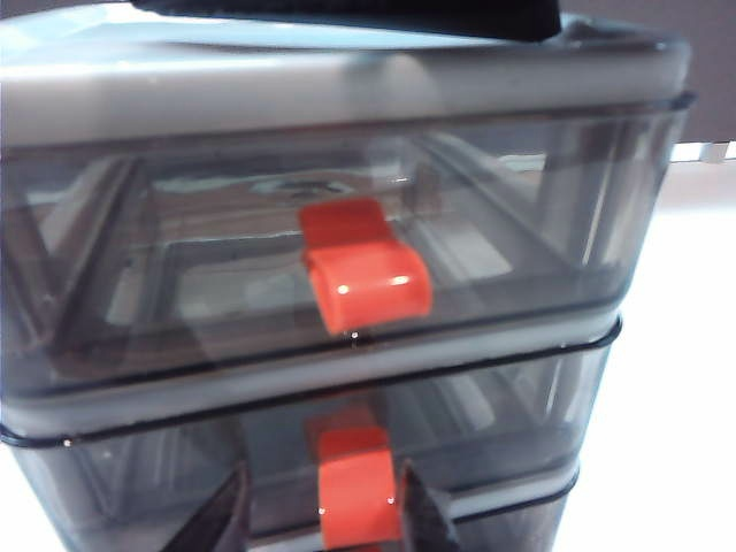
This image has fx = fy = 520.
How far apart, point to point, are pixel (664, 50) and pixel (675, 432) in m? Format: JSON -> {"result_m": 0.177}
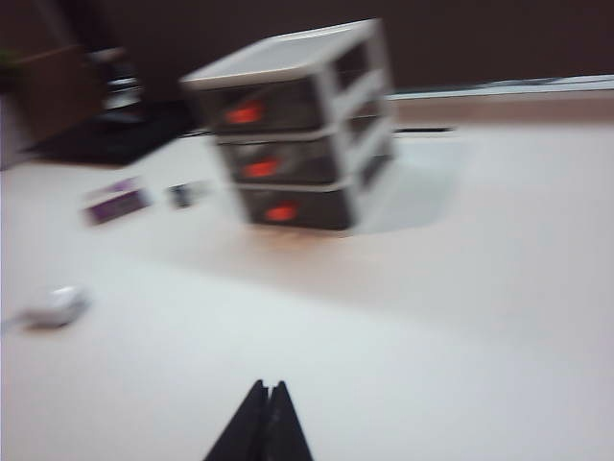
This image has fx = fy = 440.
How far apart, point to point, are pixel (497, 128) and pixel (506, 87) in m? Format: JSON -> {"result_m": 0.145}
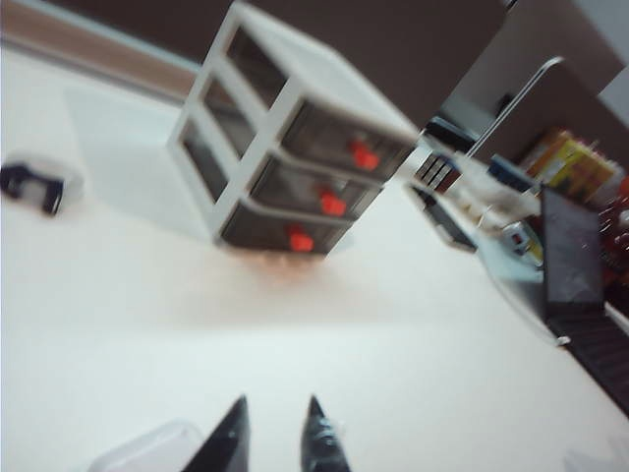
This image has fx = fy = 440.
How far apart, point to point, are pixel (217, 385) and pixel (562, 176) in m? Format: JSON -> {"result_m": 0.964}
